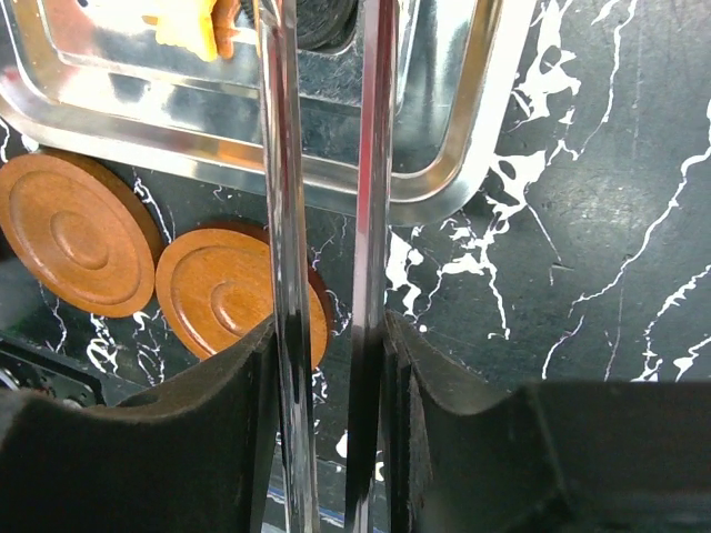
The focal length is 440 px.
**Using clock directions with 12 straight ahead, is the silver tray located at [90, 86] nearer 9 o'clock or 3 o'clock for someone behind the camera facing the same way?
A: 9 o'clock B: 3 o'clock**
A

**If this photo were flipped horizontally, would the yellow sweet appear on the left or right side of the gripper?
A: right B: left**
A

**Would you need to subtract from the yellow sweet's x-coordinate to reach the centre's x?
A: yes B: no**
B

